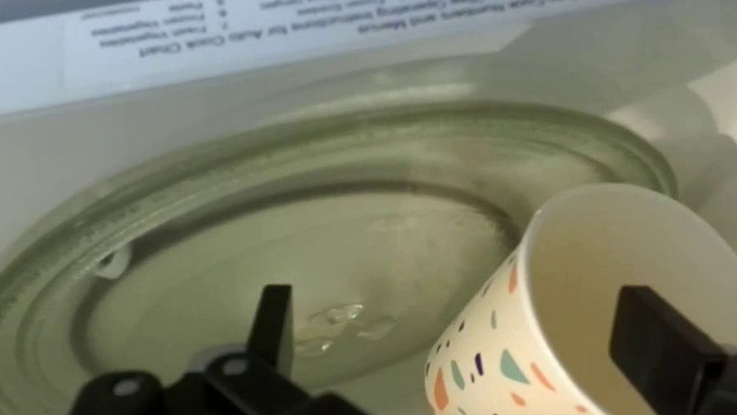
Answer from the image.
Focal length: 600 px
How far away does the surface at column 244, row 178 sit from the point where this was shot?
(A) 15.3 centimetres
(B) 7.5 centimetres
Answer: (A)
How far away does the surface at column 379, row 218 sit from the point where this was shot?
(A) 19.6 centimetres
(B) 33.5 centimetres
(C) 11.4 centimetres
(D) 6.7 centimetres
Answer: (A)
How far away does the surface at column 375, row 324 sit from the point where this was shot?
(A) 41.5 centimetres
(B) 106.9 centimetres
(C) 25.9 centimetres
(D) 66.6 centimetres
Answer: (C)
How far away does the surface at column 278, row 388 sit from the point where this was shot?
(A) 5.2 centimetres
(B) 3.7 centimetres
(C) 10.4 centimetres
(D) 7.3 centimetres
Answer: (C)
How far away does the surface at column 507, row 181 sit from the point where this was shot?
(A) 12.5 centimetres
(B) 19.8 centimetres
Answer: (B)
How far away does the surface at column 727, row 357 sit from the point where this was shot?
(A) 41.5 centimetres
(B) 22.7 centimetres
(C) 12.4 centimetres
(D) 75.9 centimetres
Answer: (C)
